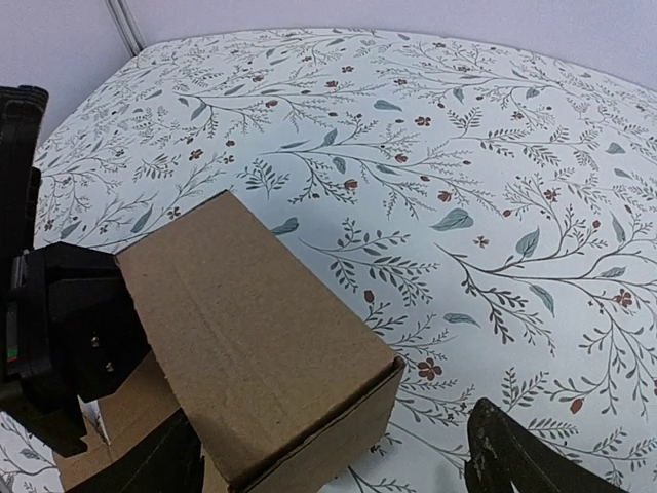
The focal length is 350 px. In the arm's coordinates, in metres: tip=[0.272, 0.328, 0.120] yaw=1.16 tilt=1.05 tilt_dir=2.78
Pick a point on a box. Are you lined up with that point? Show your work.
Box: pixel (283, 384)
Where the gripper would land if lowered straight down: (333, 424)
Gap right in the image ≈ -0.013 m
Gap up in the image ≈ 0.010 m
Image right, in the arm's axes = (cos(yaw), sin(yaw)) = (cos(1.16), sin(1.16)) = (0.399, 0.917)
Image up, in the arm's axes = (-sin(yaw), cos(yaw)) = (-0.917, 0.399)
Move = gap right × image right + gap up × image up = -0.013 × (0.399, 0.917) + 0.010 × (-0.917, 0.399) = (-0.014, -0.008) m
New position = tip + move = (0.272, 0.328) + (-0.014, -0.008) = (0.258, 0.320) m
Length of the move = √((-0.014)² + (-0.008)²) = 0.016 m
Lined up (within 0.02 m)? 0.016 < 0.02, so yes
